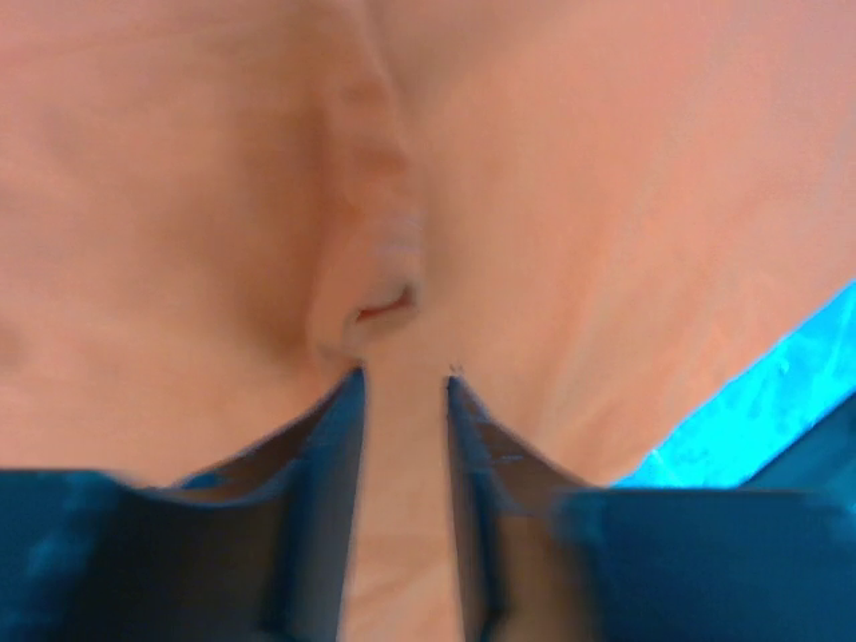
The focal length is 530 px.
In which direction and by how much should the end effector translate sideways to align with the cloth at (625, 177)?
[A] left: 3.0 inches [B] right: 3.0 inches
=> B
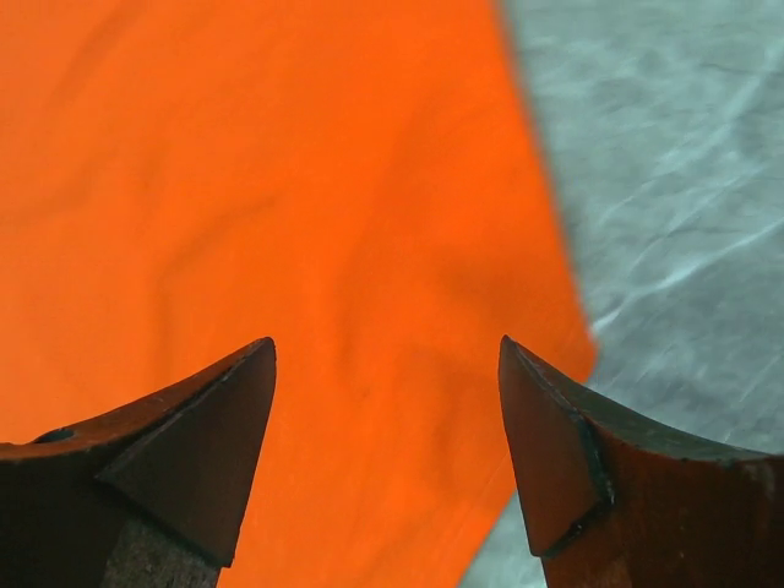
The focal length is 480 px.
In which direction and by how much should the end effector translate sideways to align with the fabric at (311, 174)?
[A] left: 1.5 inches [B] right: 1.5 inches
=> A
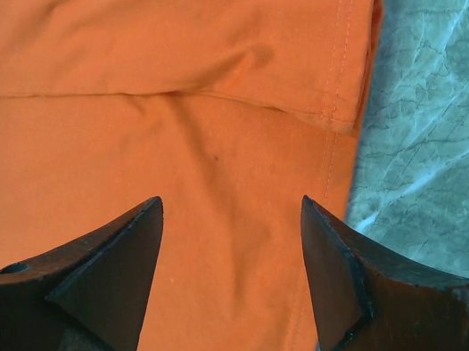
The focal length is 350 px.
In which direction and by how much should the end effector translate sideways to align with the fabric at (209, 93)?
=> left: 0.7 inches
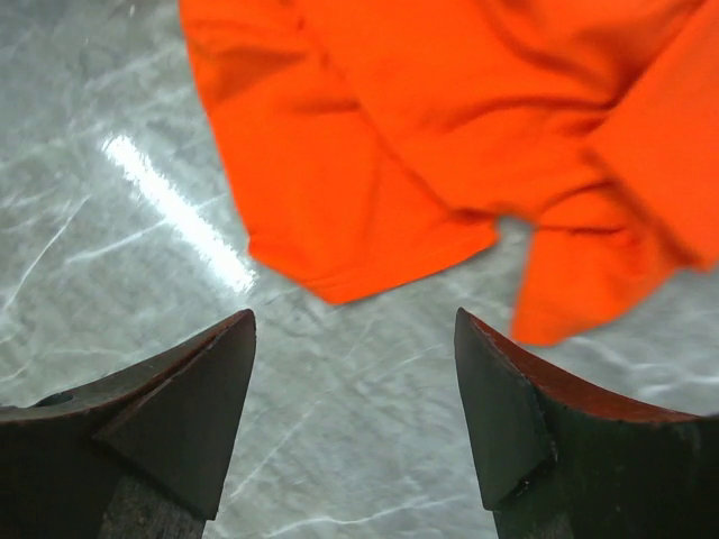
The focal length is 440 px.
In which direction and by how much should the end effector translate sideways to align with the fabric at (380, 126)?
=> right: 0.4 inches
